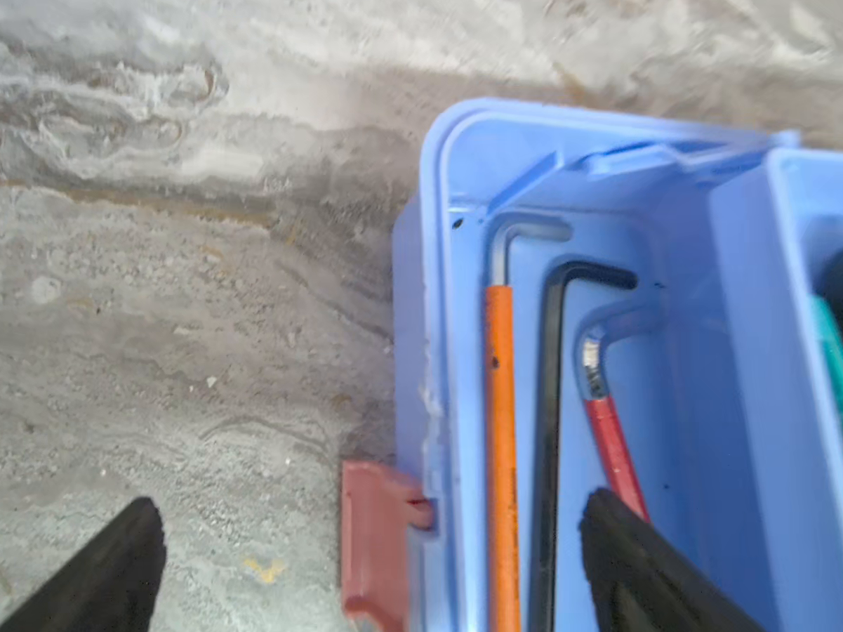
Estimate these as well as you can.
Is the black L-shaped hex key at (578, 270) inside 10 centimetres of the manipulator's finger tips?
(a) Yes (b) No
b
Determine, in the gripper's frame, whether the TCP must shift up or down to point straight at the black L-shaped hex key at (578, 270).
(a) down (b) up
a
